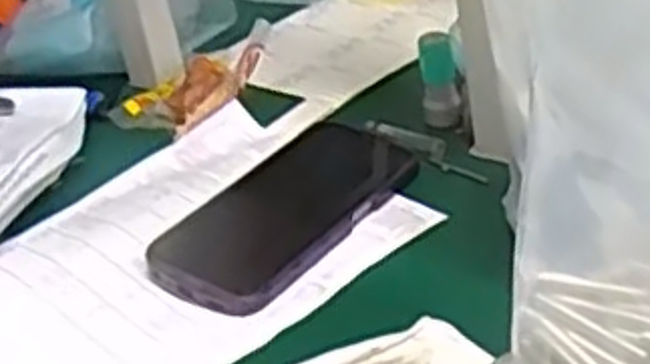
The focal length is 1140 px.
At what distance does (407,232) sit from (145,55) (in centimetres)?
32.5

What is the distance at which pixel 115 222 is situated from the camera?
71.5 cm

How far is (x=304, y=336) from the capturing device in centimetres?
60.3

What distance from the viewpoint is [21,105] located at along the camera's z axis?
34.18 inches

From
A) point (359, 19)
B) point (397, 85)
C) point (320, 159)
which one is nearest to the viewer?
point (320, 159)

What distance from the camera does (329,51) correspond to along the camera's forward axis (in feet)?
2.91

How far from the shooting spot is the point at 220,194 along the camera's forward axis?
69.7cm

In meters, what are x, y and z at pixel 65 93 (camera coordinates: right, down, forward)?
(-0.189, -0.065, 0.867)

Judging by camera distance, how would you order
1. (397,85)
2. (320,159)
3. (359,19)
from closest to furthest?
1. (320,159)
2. (397,85)
3. (359,19)

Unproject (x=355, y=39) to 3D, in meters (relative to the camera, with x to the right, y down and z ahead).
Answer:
(0.024, -0.113, 0.902)

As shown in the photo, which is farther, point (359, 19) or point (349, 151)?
point (359, 19)

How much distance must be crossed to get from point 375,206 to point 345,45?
246 mm

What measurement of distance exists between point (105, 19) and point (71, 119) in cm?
9.3

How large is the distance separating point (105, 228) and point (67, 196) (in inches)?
2.38

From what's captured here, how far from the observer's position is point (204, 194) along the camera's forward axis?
0.71 m

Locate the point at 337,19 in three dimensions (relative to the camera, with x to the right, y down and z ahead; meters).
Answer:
(0.011, -0.136, 0.953)

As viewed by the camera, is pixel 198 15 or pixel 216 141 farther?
pixel 198 15

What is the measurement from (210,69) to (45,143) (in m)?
0.12

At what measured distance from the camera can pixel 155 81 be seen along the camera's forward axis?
0.90 meters

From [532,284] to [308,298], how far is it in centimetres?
20.5

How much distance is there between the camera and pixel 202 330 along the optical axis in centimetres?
61.3

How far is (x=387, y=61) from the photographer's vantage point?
0.87 m
